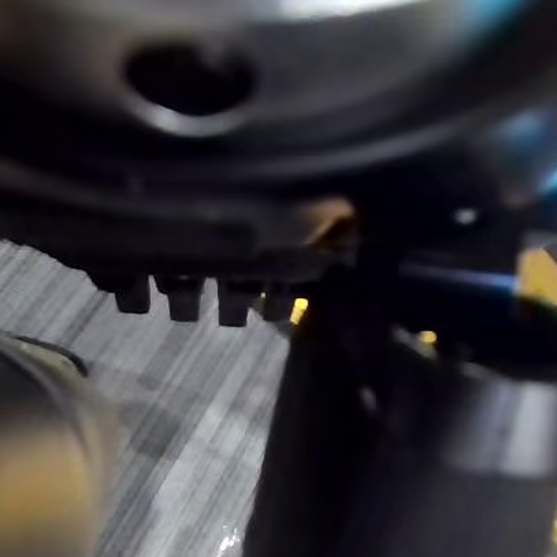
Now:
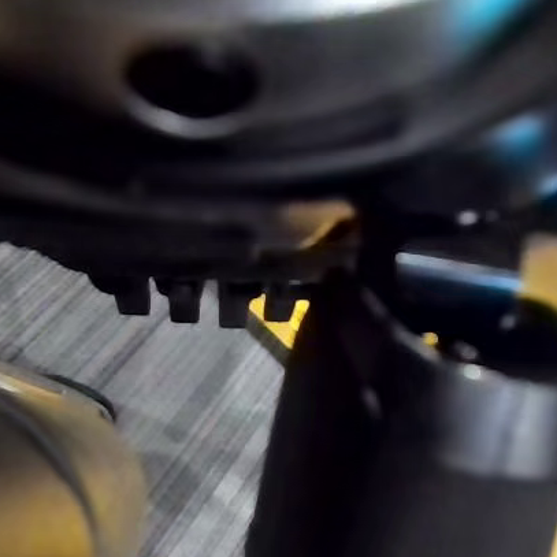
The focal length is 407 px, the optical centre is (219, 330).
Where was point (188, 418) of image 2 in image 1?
[160, 366]
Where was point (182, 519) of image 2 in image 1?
[165, 460]
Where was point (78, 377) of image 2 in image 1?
[44, 336]
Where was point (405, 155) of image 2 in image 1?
on the gripper
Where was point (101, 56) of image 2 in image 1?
on the gripper
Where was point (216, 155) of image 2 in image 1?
on the gripper
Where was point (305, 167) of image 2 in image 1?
on the gripper
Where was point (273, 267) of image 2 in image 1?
on the gripper
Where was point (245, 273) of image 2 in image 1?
on the gripper
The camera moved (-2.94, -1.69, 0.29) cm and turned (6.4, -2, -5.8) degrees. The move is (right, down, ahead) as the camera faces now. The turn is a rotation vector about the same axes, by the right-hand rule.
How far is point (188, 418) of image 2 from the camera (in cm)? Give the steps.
Same point in image 1: (160, 366)
Lens distortion: small
Corrected for the turn = (160, 366) rotated by (-6.4, 2, 5.8) degrees = (168, 407)
Shift in x = 168 − 188 = -20 px
Pixels from centre = 168 − 219 = -51 px
Depth = (focal length × move right − pixels from centre × move ahead) / shift = (407 × (-2.94) − (-51) × 0.29) / (-20) = (-1196.58 − (-14.79)) / (-20) = -1181.79 / (-20) = 59.1 cm
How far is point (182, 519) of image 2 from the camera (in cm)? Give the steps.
Same point in image 1: (165, 460)
Lens distortion: small
Corrected for the turn = (165, 460) rotated by (-6.4, 2, 5.8) degrees = (162, 506)
Shift in x = 162 − 182 = -20 px
Pixels from centre = 162 − 219 = -57 px
Depth = (focal length × move right − pixels from centre × move ahead) / shift = (407 × (-2.94) − (-57) × 0.29) / (-20) = (-1196.58 − (-16.53)) / (-20) = -1180.05 / (-20) = 59.0 cm
